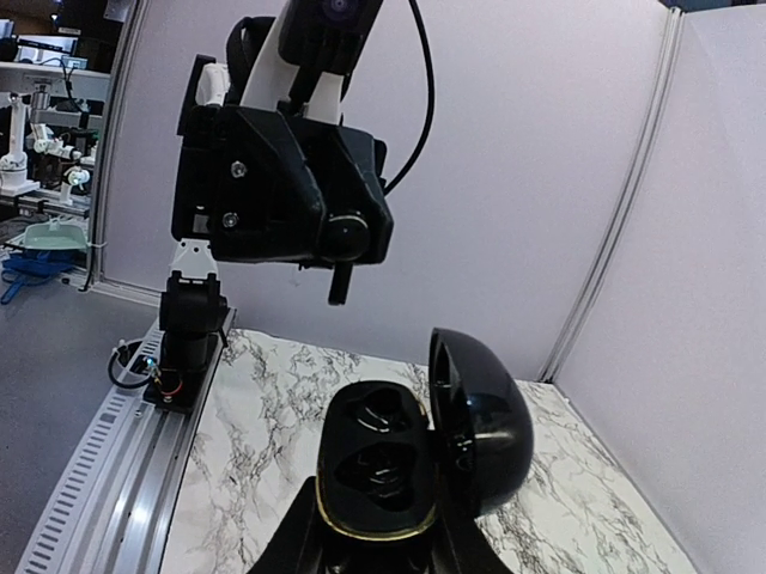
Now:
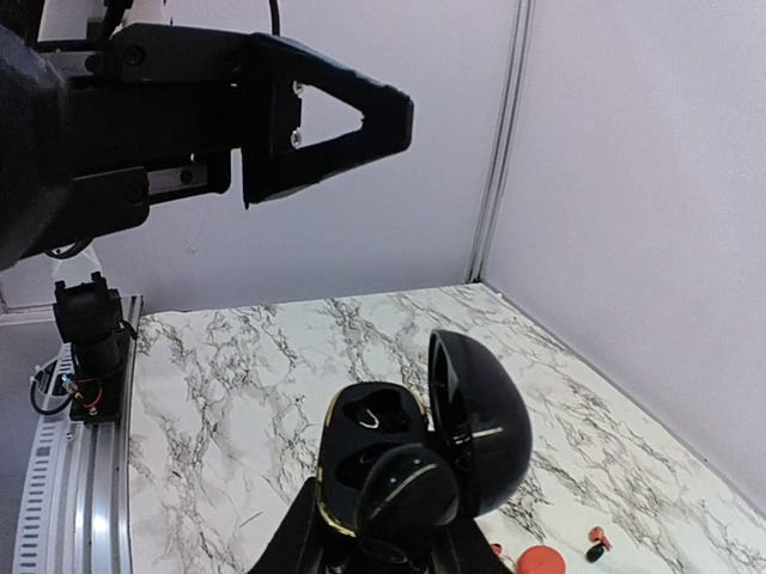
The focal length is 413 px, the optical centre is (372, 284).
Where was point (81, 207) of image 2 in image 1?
moved
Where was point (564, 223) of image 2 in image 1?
[644, 344]
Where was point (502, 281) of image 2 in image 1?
[571, 387]
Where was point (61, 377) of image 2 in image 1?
[143, 358]
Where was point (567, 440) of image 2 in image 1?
[597, 549]
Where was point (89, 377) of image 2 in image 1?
[172, 367]
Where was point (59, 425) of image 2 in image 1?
[130, 400]
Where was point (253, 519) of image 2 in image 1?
hidden
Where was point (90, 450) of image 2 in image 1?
[154, 432]
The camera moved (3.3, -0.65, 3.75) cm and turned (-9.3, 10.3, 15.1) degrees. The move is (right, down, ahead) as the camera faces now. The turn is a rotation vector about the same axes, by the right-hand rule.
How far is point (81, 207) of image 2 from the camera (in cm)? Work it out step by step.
In image 1: it moved, so can't triangulate
Depth ≈ 10.1 cm
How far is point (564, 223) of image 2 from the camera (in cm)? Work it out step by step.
In image 1: (644, 344)
Lens distortion: too large to triangulate
Depth ≈ 72.4 cm
